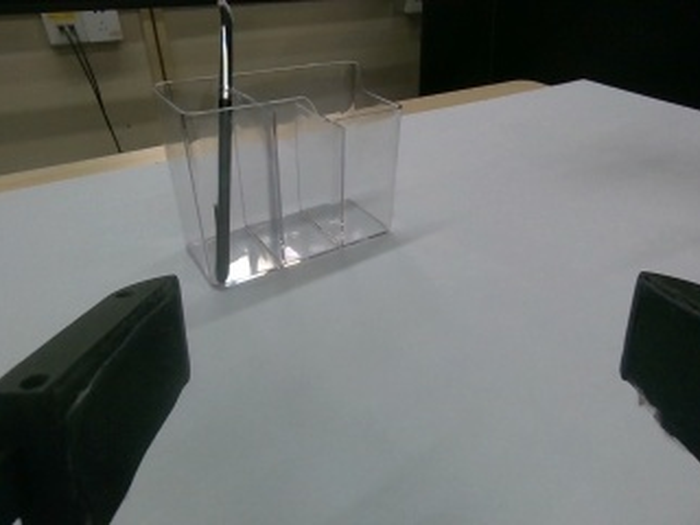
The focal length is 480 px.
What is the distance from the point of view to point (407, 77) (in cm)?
193.8

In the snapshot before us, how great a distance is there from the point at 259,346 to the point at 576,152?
37.3cm

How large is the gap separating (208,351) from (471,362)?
12.8cm

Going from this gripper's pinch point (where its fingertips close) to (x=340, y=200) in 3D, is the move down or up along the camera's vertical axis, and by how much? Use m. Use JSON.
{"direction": "up", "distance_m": 0.045}

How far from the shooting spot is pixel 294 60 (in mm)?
1618

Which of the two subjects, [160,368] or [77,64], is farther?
[77,64]

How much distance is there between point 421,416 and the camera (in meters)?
0.204

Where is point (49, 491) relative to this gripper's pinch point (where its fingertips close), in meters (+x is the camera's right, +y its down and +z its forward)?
(-0.047, 0.019, -0.058)

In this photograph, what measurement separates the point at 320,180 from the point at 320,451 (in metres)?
0.146

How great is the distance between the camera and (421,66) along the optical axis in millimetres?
1467

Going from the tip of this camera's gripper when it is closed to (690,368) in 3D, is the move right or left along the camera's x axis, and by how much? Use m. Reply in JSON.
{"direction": "right", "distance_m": 0.043}

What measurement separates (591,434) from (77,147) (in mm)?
1496

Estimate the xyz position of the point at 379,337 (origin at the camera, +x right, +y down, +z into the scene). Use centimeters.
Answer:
(1.5, 3.8, 24.2)

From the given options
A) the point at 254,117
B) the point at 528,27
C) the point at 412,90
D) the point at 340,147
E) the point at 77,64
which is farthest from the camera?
the point at 412,90

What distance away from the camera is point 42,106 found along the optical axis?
125.4 cm

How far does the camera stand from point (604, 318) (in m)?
0.258

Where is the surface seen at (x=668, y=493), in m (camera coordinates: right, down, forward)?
(0.121, 0.088, 0.176)

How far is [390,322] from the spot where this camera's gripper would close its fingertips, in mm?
142

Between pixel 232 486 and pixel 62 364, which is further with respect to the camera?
pixel 232 486

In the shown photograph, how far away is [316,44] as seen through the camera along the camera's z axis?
64.44 inches

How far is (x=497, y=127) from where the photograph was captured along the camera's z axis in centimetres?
50.8

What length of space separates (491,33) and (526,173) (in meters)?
1.258

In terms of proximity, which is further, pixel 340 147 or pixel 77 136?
pixel 77 136

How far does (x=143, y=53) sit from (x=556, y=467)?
1.490 meters

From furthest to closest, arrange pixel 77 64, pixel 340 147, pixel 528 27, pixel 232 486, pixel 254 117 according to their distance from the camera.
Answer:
1. pixel 528 27
2. pixel 77 64
3. pixel 340 147
4. pixel 254 117
5. pixel 232 486

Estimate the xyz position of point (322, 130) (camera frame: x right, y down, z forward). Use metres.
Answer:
(-0.014, -0.071, 0.253)

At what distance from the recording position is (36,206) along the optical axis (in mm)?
349
